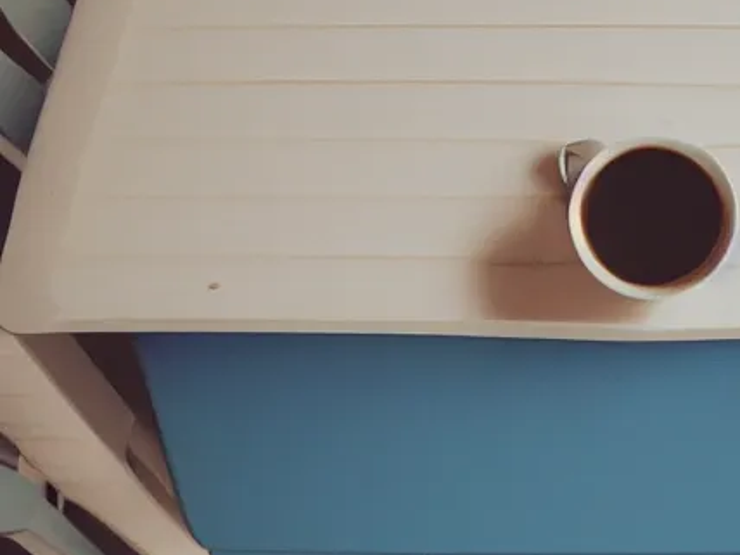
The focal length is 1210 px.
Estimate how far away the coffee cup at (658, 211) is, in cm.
57.4
